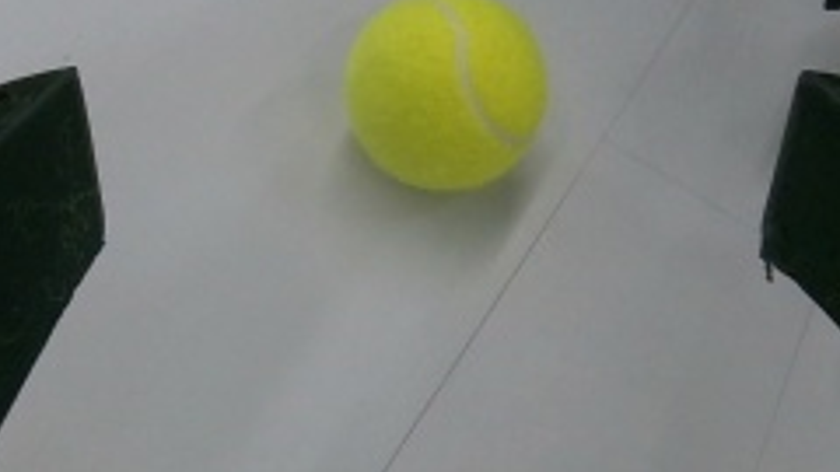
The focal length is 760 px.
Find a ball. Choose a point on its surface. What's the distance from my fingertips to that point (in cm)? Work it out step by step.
Where the fingertips would meet: at (417, 138), depth ≈ 10.8 cm
Ball: at (446, 85), depth ≈ 22.4 cm
Ahead = object depth - fingertip depth = 22.4 - 10.8 = 11.6 cm
Right of the fingertips ≈ 1.3 cm
Down from the fingertips ≈ -2.1 cm
Distance = √(ahead² + right² + down²) = √(11.6² + 1.3² + (-2.1)²) = 11.9 cm
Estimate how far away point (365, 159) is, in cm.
27.5
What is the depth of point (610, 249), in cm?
26.8
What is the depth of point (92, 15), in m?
0.294
